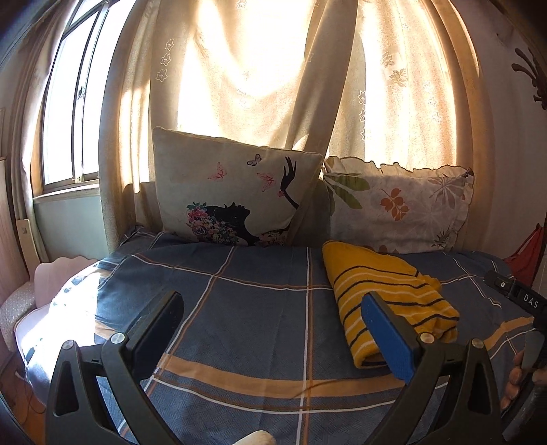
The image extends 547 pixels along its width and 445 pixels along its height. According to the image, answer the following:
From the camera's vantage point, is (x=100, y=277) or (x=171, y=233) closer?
(x=100, y=277)

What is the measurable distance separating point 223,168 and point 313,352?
14.27 inches

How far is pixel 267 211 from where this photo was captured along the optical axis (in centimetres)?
45.5

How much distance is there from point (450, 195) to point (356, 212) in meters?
0.300

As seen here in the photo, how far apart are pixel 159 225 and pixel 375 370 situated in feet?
2.130

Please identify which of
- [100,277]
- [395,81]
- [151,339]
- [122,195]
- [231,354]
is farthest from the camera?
[122,195]

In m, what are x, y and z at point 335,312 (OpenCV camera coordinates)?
(0.102, 0.133, 0.312)

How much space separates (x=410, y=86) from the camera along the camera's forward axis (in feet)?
1.266

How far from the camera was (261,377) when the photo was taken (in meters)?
0.205

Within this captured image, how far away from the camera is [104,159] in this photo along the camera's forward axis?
41.5 cm

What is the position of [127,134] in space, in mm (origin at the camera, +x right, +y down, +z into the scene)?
(-435, -286, 471)

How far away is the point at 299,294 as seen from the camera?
14.14 inches

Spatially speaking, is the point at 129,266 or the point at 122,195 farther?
the point at 122,195

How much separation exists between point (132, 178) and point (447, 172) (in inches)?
36.48

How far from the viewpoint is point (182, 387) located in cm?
18.0

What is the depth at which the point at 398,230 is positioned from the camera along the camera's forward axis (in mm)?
475

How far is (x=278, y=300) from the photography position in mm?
345

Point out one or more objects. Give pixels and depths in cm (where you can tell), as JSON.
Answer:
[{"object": "black silhouette", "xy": [235, 215], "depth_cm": 45.2}, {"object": "window", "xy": [65, 103]}, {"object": "blue plaid bedspread", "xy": [246, 308], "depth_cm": 32.4}]
